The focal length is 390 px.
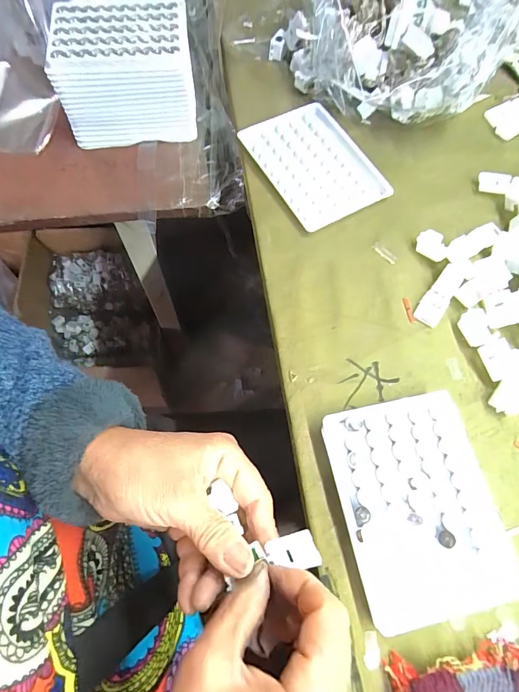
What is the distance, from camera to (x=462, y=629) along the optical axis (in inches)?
9.37

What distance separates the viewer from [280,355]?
297 millimetres

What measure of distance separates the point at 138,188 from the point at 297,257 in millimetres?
190

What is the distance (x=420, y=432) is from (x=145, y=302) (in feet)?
2.572

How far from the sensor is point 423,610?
0.228 metres

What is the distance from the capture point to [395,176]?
14.46 inches

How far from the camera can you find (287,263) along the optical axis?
0.327 meters

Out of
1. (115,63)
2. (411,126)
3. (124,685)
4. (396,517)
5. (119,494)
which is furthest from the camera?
(411,126)

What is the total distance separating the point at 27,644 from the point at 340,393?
0.231 meters

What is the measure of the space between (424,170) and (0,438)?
1.370 feet

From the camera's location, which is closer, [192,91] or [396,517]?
[396,517]

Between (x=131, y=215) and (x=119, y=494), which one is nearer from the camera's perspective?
(x=119, y=494)

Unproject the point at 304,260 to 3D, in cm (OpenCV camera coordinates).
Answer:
(3.9, -7.3, 32.9)

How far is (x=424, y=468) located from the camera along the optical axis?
256mm

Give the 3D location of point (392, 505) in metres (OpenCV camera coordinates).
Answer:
(0.085, 0.102, 0.247)

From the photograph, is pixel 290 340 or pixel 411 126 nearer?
pixel 290 340

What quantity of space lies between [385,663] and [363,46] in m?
0.478

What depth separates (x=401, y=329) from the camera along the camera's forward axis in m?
0.308

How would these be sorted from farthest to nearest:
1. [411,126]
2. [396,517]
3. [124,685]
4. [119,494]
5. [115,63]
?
[411,126]
[115,63]
[124,685]
[396,517]
[119,494]

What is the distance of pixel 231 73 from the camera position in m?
0.416

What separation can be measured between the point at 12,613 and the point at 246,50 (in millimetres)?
526

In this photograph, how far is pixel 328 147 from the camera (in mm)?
374

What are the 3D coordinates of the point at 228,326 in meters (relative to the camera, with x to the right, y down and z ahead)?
(-0.075, -0.048, 0.930)
